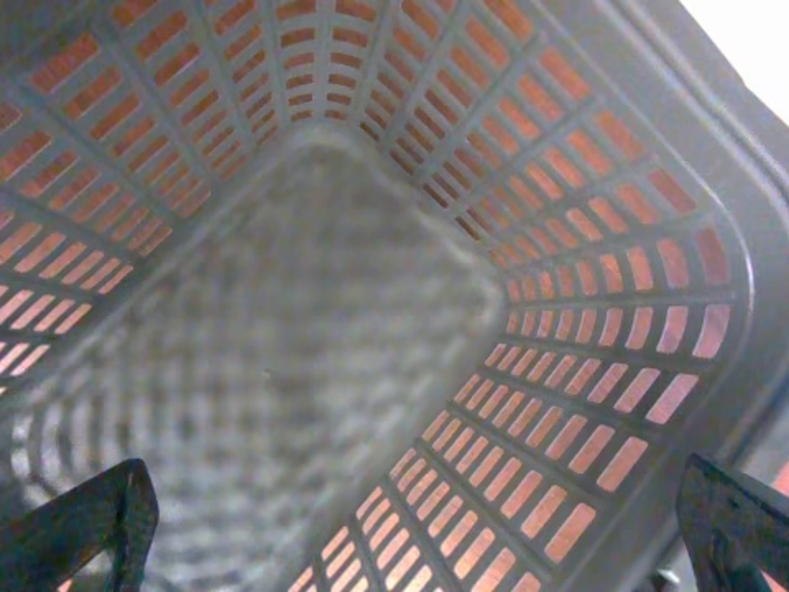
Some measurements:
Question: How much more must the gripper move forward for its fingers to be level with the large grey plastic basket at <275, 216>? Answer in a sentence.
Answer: Along the gripper's pointing direction, the large grey plastic basket at <275, 216> lies ahead of the fingertips by 315 mm.

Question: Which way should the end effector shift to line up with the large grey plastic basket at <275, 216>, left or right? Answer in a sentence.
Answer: The large grey plastic basket at <275, 216> lies to the gripper's left.

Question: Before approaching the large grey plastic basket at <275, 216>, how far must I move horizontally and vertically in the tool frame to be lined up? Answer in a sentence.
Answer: To center the large grey plastic basket at <275, 216> on the tool axis, the gripper moves 110 mm to the left and 49 mm down.

